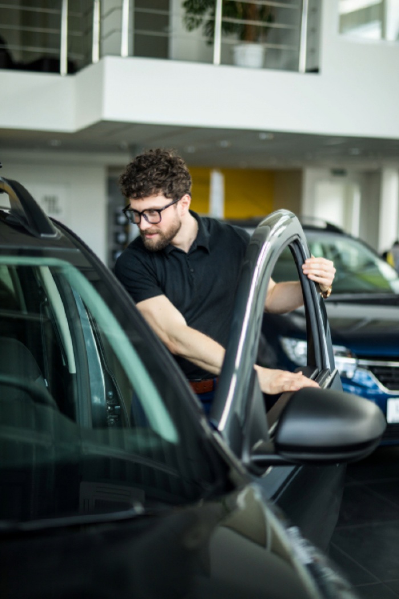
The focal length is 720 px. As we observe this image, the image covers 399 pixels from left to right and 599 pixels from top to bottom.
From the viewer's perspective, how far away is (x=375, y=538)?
3.26 meters

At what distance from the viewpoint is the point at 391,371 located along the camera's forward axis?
393cm

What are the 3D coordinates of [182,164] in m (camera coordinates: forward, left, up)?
(2.45, 0.06, 0.46)

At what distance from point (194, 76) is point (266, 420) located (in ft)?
26.3

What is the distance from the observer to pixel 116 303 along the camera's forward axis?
1.45m

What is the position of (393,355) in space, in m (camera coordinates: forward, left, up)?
(3.90, -1.06, -0.30)

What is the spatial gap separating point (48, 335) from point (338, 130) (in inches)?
339

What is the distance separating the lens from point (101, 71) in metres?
8.59

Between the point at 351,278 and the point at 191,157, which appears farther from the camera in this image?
the point at 191,157

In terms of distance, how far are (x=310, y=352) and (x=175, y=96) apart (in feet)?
24.0

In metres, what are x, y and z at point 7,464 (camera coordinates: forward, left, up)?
(1.38, 0.37, -0.32)

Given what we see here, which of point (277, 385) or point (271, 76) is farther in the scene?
point (271, 76)

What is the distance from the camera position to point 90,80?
9.12m

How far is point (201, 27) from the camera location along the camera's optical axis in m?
11.3

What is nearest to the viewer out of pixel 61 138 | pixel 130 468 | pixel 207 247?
pixel 130 468

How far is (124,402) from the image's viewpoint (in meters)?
1.64

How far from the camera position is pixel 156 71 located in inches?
344

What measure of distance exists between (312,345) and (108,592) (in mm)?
1305

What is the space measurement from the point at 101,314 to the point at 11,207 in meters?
0.36

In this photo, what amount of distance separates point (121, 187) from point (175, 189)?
7.7 inches

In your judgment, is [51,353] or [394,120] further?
[394,120]

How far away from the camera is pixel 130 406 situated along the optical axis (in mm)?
1567

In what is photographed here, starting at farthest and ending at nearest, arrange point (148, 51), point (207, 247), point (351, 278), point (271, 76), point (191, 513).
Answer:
point (148, 51) → point (271, 76) → point (351, 278) → point (207, 247) → point (191, 513)
